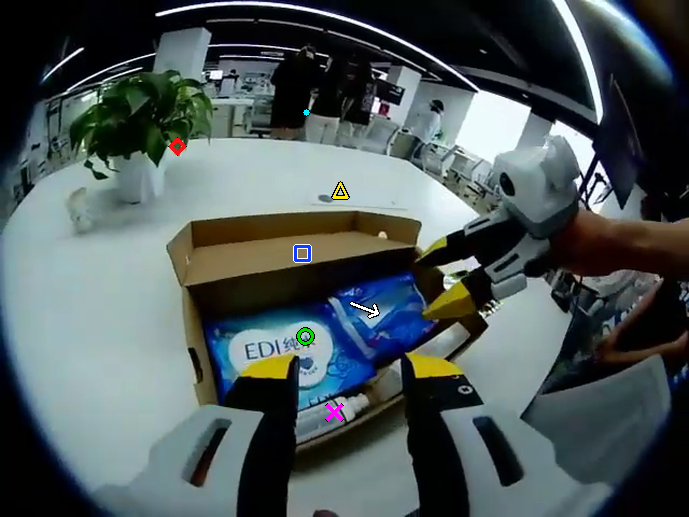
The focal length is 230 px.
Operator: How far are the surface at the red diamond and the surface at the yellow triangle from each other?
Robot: Approximately 43.8 centimeters.
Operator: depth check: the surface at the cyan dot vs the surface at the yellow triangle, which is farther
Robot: The surface at the cyan dot.
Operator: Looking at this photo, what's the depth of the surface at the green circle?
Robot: Approximately 23.2 centimeters.
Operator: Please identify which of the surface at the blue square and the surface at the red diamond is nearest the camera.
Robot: The surface at the blue square.
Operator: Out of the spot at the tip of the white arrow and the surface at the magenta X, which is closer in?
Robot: The surface at the magenta X.
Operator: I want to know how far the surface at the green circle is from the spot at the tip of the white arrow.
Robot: Approximately 8.5 centimeters.
